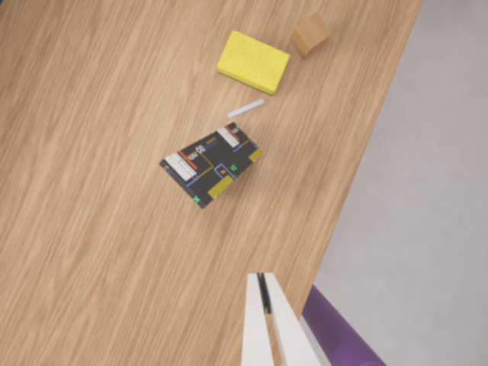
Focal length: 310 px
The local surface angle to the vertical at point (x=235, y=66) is 90°.
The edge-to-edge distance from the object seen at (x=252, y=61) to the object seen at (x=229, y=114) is 0.012 m.
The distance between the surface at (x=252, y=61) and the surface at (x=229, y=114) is 0.101 m.
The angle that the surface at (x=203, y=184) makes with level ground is 54°.
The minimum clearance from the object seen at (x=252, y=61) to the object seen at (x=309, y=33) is 0.028 m.
